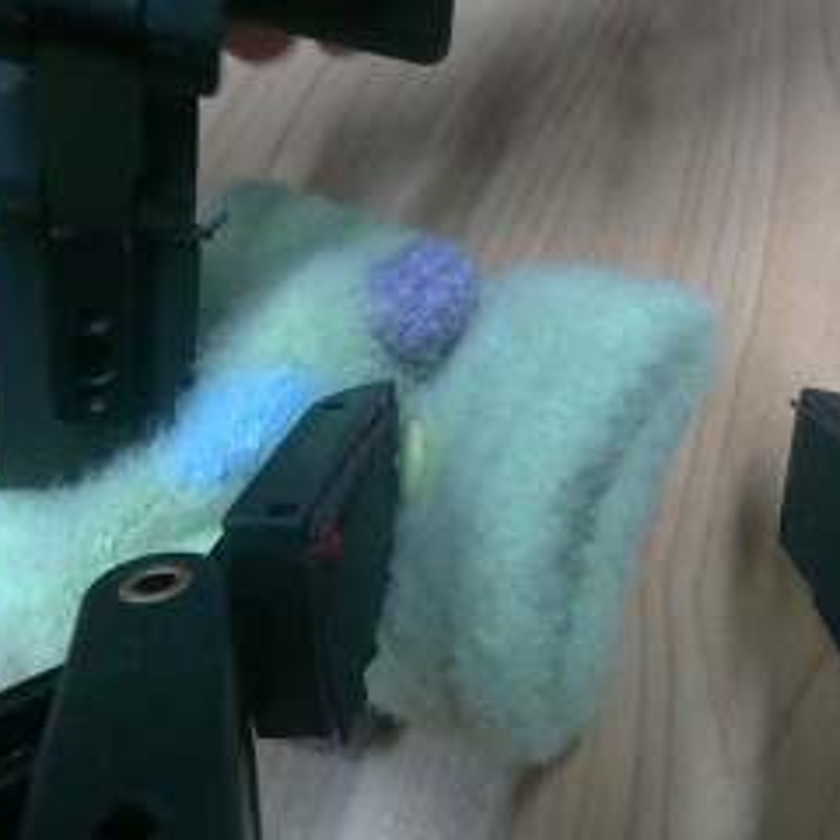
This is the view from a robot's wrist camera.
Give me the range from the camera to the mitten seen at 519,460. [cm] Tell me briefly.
9 centimetres.
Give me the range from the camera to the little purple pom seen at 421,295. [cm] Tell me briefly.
10 centimetres.
